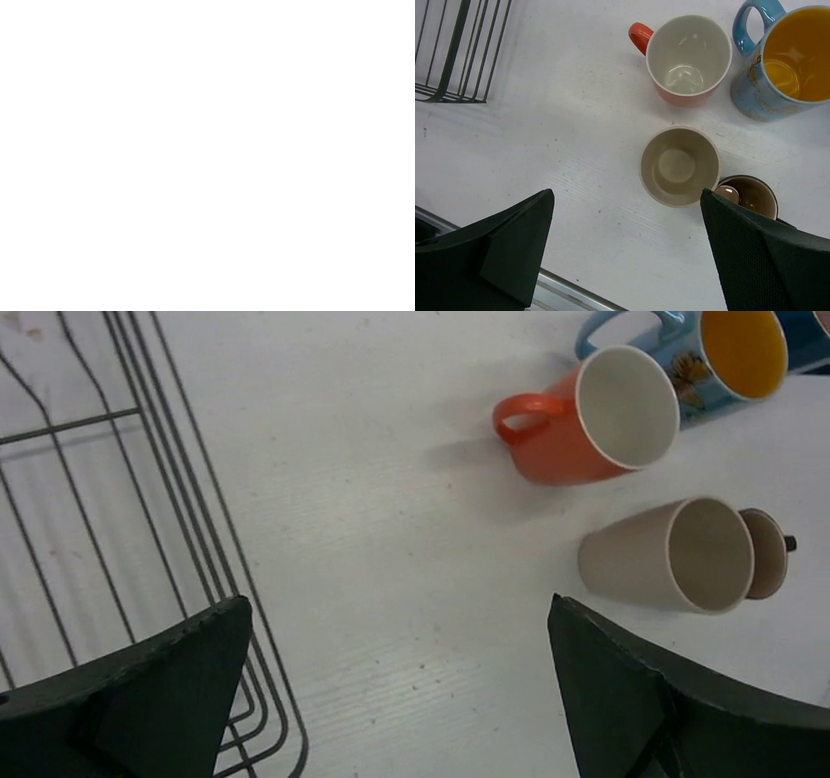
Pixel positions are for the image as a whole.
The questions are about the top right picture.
[request] Side offset from my fingertips to the dark brown cup @ column 749, row 196? [centimeters] A rough figure will do. Use signs: + is right.
[reply] +14
[request] Side offset from my fingertips to the cream cup @ column 679, row 166? [centimeters] A rough figure will do. Use signs: + is right.
[reply] +7
[request] Side offset from my fingertips to the orange-red cup @ column 684, row 62? [centimeters] A rough figure will do. Positive means right.
[reply] +8
[request] please estimate depth for the cream cup @ column 679, row 166
[centimeters] A rough figure will do.
[reply] 34
